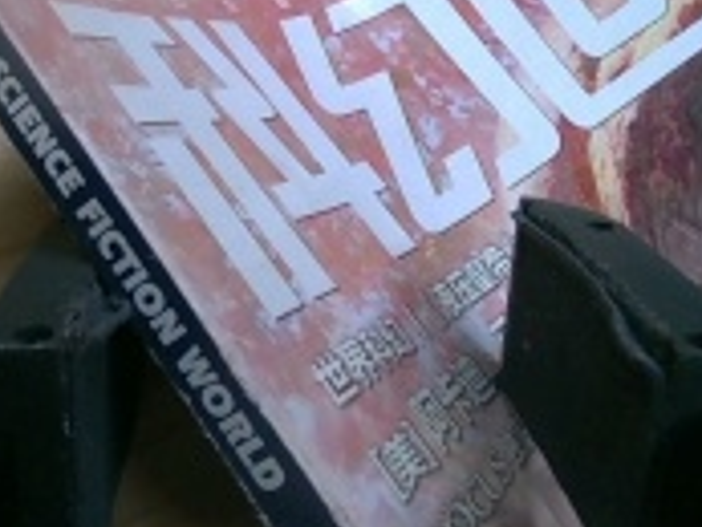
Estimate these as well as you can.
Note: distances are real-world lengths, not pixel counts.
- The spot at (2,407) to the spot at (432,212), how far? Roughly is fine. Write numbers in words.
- Seven centimetres.
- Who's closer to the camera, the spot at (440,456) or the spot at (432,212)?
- The spot at (440,456).
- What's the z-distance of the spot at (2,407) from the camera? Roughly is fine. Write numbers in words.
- Seven centimetres.
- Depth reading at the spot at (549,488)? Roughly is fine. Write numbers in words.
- Ten centimetres.
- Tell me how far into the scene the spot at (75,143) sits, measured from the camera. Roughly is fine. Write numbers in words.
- Seven centimetres.
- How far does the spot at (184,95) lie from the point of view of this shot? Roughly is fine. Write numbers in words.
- Ten centimetres.
